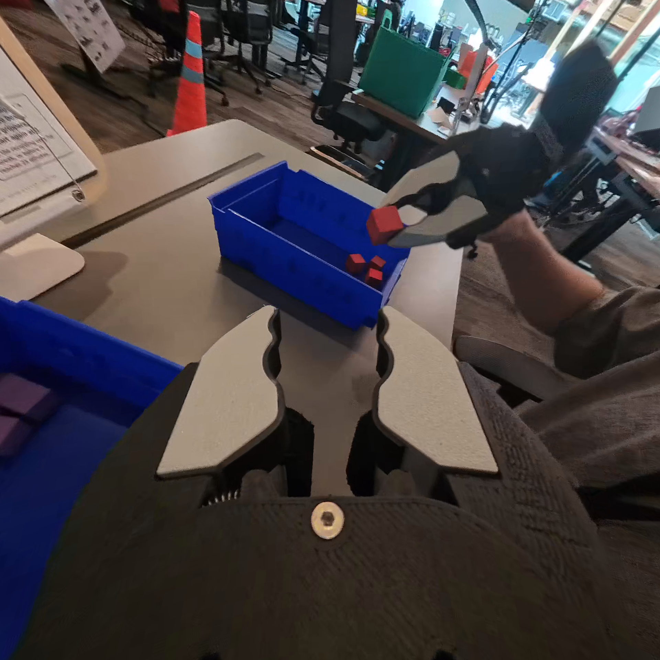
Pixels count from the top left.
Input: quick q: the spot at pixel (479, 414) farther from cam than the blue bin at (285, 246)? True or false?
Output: false
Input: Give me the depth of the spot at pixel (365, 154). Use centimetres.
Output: around 272.4 cm
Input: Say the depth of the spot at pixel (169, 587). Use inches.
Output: around 1.6 in
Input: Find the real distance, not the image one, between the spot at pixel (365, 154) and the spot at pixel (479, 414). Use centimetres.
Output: around 319.1 cm
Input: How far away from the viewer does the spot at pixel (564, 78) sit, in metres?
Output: around 0.179 m
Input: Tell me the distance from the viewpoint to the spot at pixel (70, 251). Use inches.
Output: around 15.2 in
